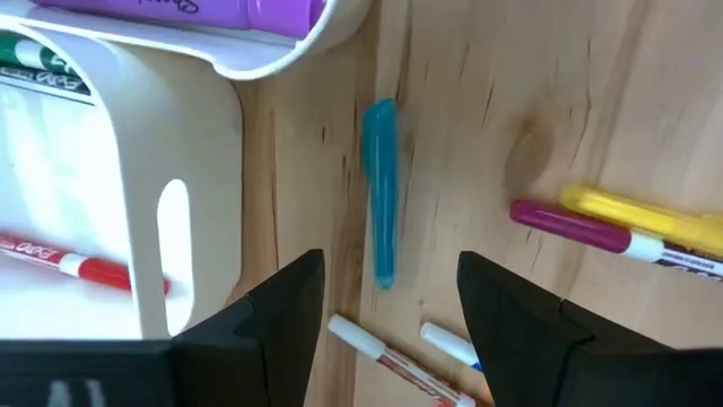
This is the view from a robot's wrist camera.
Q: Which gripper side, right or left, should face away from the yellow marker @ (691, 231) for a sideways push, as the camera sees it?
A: left
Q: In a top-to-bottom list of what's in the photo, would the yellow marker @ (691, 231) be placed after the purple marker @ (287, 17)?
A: yes
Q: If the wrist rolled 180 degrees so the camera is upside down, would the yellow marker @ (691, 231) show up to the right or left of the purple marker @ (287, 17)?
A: left
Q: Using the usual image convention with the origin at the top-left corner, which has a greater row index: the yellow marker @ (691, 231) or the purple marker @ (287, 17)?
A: the yellow marker
